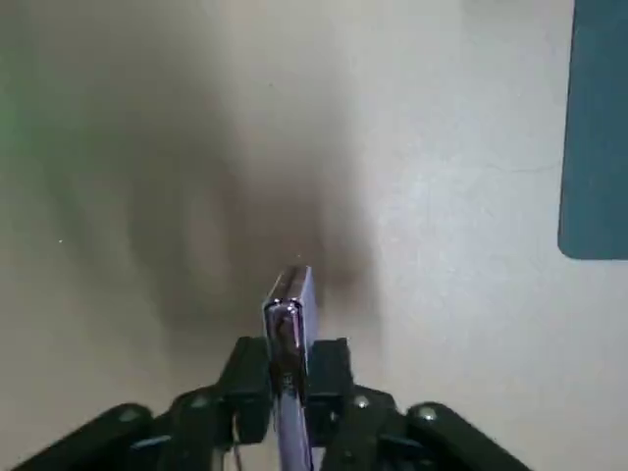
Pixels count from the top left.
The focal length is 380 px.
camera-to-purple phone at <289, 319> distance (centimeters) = 13
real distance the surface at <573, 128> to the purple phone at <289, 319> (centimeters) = 19
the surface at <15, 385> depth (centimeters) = 25
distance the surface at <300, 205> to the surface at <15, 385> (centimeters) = 23
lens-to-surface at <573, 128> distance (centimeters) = 20
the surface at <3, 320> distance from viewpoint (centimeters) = 25
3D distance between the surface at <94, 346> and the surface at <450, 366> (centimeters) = 23
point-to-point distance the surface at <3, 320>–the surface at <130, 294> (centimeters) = 9
